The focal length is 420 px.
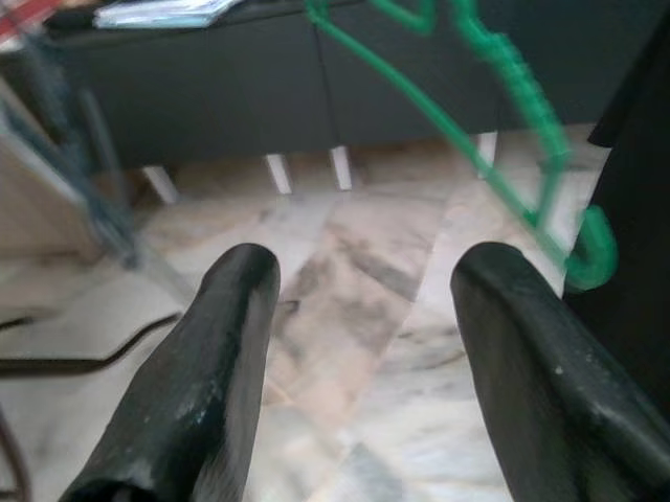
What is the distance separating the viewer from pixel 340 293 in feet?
3.14

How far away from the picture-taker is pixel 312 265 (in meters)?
1.03

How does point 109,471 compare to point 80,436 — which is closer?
point 109,471

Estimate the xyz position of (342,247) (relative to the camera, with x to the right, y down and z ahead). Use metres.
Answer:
(0.018, -0.021, 1.047)

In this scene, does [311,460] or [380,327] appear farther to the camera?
[380,327]

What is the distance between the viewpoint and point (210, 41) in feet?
2.72

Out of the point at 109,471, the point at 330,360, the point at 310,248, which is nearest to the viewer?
the point at 109,471

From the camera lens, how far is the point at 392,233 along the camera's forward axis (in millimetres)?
1052

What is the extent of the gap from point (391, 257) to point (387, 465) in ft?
1.51

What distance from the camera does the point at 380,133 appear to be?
37.52 inches

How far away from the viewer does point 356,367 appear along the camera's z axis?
82.8cm

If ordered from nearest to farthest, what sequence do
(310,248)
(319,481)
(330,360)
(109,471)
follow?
(109,471) < (319,481) < (330,360) < (310,248)

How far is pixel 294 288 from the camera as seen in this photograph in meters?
0.99

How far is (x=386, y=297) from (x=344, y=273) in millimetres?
123

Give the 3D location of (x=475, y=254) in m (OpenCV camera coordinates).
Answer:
(0.035, 0.000, 0.104)

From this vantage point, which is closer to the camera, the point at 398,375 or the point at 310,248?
the point at 398,375

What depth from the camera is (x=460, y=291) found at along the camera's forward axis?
0.331 ft

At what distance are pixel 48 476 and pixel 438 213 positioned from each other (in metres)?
1.00

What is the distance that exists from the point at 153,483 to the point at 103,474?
0.01m

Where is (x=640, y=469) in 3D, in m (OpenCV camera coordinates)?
(0.053, 0.037, 0.073)

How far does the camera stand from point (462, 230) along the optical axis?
101.9 cm

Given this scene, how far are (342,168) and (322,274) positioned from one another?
1.014ft

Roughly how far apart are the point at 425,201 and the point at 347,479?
0.70m
